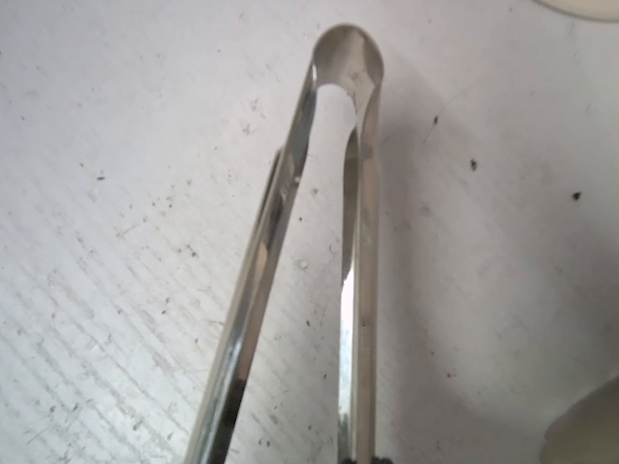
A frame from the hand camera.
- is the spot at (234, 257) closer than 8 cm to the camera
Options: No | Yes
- No
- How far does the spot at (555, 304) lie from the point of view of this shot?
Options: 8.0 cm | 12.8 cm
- 12.8 cm
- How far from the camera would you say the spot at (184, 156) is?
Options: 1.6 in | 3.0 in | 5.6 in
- 5.6 in
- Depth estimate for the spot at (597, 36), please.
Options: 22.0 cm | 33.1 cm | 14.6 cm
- 14.6 cm
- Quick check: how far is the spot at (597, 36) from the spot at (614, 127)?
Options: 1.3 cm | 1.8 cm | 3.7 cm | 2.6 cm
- 3.7 cm
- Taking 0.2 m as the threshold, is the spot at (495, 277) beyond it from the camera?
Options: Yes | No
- No
